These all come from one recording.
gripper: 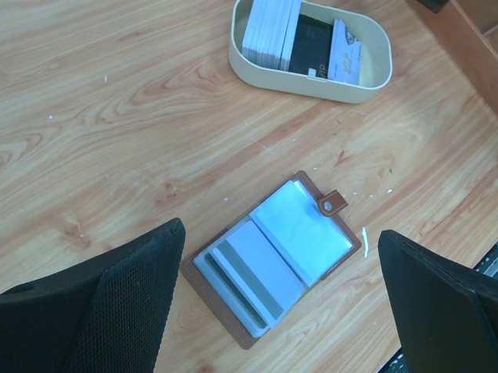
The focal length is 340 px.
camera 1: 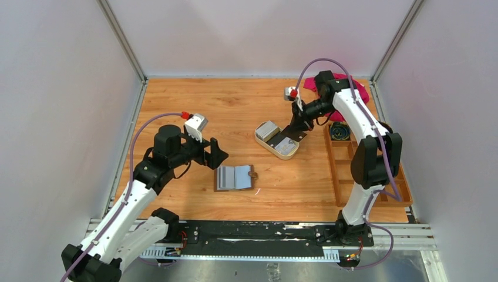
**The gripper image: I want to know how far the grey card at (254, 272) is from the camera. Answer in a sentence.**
The distance from the camera to the grey card at (254, 272) is 312 mm.

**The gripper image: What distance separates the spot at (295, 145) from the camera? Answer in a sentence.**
The camera sees the spot at (295, 145) at a depth of 380 mm.

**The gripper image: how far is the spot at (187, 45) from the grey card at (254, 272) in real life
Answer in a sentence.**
The real-world distance between the grey card at (254, 272) and the spot at (187, 45) is approximately 261 mm.

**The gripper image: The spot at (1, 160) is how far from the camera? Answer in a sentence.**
The estimated depth of the spot at (1, 160) from the camera is 323 mm.

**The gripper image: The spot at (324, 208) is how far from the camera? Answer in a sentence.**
Seen from the camera, the spot at (324, 208) lies at a depth of 330 mm.

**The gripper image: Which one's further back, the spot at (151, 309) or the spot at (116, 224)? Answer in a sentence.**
As for the spot at (151, 309) and the spot at (116, 224), the farther away is the spot at (116, 224).

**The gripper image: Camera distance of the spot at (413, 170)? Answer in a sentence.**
By my estimate, the spot at (413, 170) is 401 mm from the camera.

